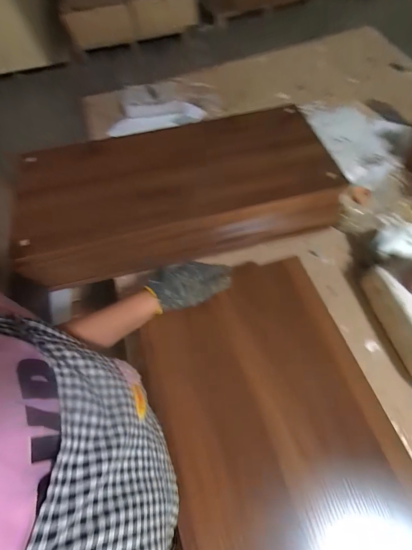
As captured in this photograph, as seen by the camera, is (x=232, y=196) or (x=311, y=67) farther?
(x=311, y=67)

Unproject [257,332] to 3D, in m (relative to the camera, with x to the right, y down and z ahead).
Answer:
(0.096, 0.108, 0.523)

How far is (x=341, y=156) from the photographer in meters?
0.73

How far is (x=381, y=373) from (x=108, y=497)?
56.3 centimetres

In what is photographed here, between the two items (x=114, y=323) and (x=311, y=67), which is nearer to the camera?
(x=114, y=323)

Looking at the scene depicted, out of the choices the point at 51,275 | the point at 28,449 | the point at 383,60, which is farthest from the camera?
the point at 383,60

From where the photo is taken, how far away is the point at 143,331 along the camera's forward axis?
53.8cm

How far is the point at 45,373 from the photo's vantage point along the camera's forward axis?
0.826 feet

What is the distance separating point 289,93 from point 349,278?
0.86 metres

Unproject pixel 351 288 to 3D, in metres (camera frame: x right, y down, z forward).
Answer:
(0.352, 0.035, 0.670)

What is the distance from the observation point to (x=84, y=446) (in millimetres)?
228

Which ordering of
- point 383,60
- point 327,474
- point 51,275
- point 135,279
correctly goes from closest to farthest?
point 327,474
point 51,275
point 135,279
point 383,60

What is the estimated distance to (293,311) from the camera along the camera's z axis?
1.631 ft

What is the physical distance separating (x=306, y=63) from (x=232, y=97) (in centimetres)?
29.8

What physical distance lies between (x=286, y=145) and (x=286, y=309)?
41.1 centimetres

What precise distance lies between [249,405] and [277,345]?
0.404 ft

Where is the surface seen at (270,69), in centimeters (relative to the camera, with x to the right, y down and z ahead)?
(25.6, -79.9, 113.6)

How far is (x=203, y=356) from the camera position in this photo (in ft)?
1.77

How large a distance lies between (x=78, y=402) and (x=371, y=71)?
1.42 m

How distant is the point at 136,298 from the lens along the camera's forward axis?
1.519 feet

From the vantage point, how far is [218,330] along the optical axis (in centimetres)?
53.4

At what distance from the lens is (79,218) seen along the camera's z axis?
65.5 cm

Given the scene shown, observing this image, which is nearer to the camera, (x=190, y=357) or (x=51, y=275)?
(x=190, y=357)
